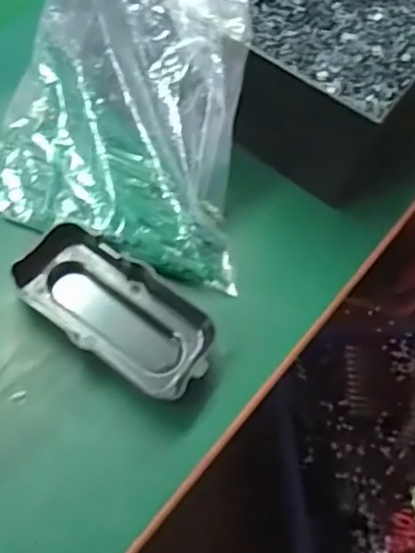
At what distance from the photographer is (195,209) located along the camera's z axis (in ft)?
1.18

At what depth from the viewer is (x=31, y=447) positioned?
1.064 feet

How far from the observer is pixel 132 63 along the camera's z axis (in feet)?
1.17

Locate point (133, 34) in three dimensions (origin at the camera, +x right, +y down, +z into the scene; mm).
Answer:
(-42, -137, 352)

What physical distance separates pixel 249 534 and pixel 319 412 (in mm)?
251

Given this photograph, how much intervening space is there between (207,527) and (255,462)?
0.11 metres

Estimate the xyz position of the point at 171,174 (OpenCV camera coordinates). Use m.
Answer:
(-0.020, -0.058, 0.361)

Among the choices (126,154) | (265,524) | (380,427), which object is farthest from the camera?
(265,524)

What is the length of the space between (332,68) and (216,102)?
0.272 ft

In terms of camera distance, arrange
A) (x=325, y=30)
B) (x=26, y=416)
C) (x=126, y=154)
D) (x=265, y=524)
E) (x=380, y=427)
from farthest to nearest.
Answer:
(x=265, y=524), (x=380, y=427), (x=325, y=30), (x=126, y=154), (x=26, y=416)

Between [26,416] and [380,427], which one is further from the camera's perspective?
[380,427]

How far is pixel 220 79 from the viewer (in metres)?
0.34

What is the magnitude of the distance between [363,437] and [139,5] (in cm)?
53.1

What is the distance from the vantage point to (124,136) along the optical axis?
36.6 centimetres

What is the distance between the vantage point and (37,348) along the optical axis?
34.8 cm

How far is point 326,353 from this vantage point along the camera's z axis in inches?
30.67

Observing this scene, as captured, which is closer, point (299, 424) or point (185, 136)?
point (185, 136)

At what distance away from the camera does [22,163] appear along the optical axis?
1.238 feet

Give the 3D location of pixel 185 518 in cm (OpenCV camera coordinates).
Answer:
(-3.0, 32.3, 91.8)

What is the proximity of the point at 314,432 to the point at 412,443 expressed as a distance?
11.2 centimetres

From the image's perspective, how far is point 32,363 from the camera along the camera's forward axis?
345mm

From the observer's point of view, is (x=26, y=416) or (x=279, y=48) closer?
(x=26, y=416)
